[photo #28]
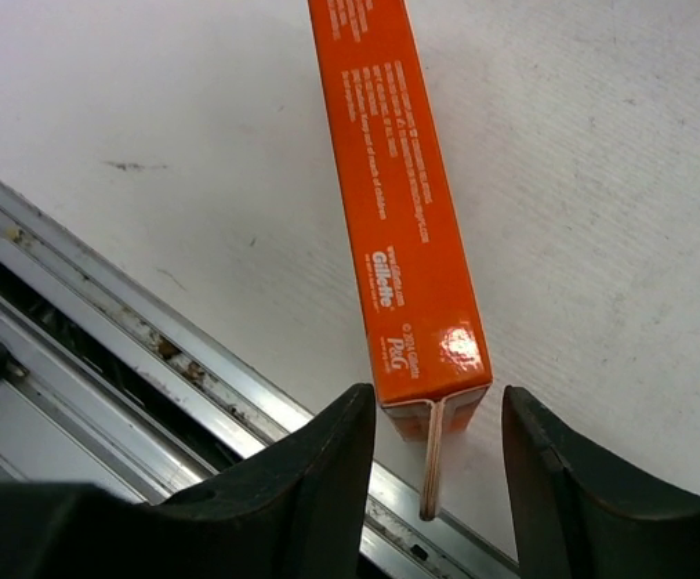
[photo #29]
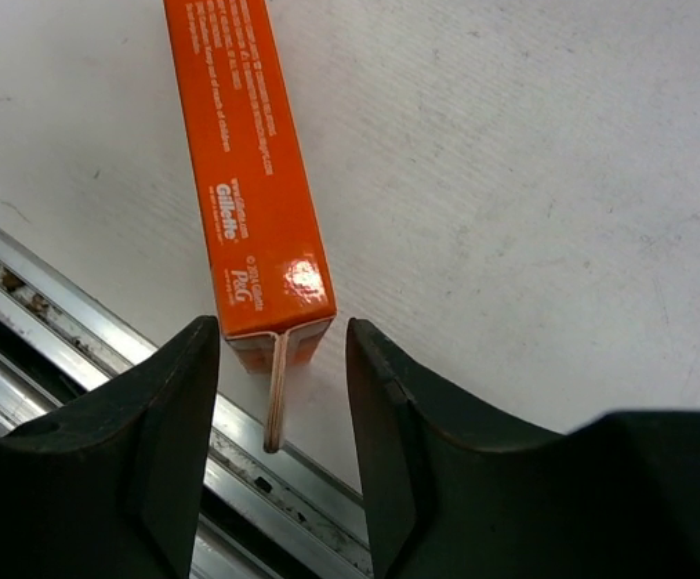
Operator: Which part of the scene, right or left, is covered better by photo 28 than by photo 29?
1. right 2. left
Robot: 2
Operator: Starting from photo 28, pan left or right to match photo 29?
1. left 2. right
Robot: 2
